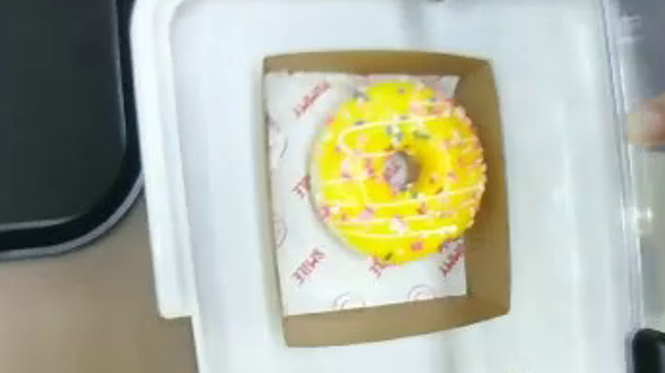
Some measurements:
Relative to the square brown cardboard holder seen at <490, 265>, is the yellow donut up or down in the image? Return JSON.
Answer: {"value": "up"}
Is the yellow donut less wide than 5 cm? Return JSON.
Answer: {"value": false}
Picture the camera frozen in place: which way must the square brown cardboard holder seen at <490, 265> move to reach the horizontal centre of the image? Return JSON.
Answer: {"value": "left"}
